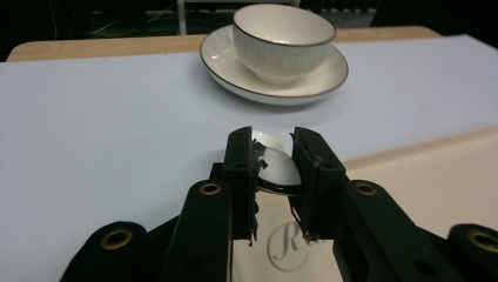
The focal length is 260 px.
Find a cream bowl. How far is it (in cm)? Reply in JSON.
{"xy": [284, 35], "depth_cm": 32.7}
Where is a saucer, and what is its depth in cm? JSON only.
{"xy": [268, 96], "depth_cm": 25.5}
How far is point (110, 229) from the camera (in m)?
0.06
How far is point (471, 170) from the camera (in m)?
0.25
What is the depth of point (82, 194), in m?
0.20
